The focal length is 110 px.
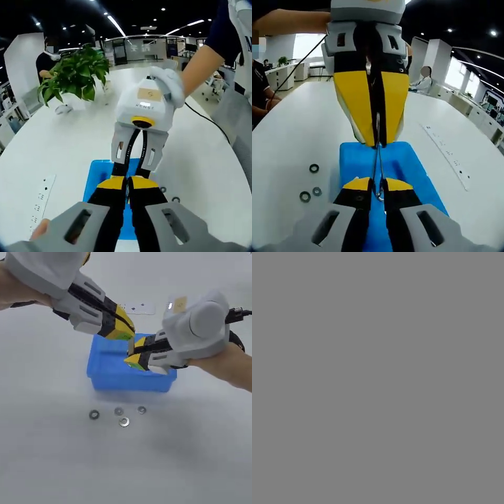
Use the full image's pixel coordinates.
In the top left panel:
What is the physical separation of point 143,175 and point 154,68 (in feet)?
0.493

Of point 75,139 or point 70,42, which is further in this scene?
point 70,42

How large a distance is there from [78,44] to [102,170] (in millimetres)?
5902

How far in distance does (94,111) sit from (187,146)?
444mm

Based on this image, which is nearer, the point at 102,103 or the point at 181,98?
the point at 181,98

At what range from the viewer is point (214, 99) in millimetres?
2046

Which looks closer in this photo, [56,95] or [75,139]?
[75,139]

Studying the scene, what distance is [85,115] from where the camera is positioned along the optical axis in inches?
20.67

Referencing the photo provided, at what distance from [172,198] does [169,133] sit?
0.214 meters

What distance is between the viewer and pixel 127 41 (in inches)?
198.35

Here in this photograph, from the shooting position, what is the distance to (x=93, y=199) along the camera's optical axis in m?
0.065

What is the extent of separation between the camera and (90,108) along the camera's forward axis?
579mm

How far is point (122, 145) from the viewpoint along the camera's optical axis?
170 millimetres

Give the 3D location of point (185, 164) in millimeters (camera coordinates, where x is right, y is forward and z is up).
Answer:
(156, 250, -101)

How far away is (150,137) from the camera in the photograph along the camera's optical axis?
0.540ft

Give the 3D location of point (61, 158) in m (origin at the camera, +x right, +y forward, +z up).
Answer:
(-0.218, 0.318, -0.109)

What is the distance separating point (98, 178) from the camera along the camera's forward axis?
0.799ft
